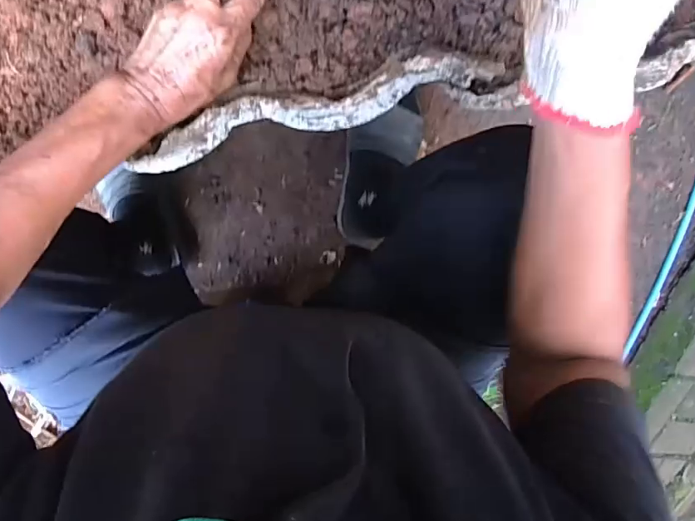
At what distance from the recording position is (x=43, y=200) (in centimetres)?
27.0

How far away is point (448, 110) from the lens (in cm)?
72.6

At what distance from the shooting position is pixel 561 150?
0.23 meters

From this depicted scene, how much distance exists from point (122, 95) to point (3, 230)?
0.408 ft

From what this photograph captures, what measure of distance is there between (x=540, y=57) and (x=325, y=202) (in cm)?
58.2

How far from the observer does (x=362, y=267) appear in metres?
0.47

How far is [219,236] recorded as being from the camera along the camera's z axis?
0.78 m

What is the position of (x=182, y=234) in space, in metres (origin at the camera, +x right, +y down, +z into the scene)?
(-0.249, -0.039, 0.747)

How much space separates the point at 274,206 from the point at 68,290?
41.8 centimetres

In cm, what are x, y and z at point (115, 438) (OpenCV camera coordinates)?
(-9.5, 7.9, 19.3)

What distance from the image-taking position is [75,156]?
284 mm

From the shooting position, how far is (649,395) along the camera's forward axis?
93.5cm

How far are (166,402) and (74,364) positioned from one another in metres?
0.21

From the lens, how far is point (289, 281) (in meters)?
0.79

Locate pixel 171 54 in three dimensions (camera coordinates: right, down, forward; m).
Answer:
(-0.118, -0.143, 0.316)

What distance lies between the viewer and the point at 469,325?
38.5cm
